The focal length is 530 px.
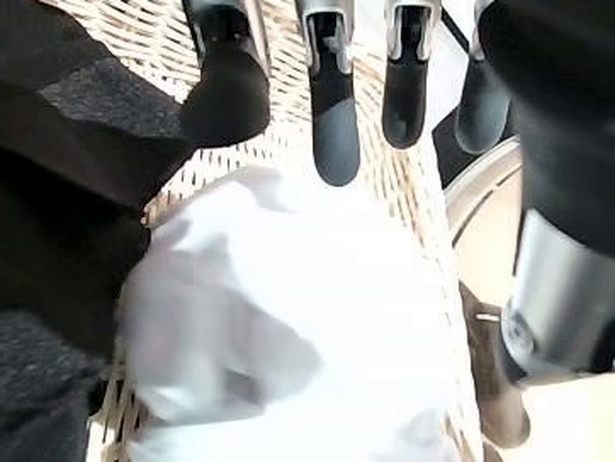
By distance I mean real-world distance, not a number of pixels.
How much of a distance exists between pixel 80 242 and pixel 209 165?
0.307 feet

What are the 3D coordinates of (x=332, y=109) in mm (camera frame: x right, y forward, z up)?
(7, 149, 35)

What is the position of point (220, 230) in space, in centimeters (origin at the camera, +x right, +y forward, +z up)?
(-3.4, 20.9, 0.1)

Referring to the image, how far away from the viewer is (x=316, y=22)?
13.4 centimetres

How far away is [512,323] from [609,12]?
0.178 ft

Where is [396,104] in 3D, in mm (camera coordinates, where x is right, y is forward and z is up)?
(27, 155, 38)

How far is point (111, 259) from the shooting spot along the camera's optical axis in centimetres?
19.4

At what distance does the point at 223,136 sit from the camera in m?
0.111

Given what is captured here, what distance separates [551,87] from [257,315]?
0.500 feet

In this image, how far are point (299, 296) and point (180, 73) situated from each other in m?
0.148

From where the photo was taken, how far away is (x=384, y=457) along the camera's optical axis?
7.44 inches

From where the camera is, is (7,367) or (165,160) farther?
(165,160)

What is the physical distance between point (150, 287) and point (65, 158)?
5.4 centimetres

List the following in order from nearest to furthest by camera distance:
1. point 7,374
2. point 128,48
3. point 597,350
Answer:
point 597,350 < point 7,374 < point 128,48

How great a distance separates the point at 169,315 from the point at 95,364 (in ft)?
0.101

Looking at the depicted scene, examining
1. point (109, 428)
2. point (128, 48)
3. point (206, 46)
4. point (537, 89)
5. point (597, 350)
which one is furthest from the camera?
point (128, 48)

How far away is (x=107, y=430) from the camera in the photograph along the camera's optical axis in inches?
7.66

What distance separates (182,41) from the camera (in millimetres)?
273

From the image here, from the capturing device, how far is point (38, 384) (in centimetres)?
15.6

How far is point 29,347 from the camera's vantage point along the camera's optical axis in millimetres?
158

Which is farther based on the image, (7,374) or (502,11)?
(7,374)

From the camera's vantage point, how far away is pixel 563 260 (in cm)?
7.4

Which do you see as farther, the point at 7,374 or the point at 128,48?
the point at 128,48
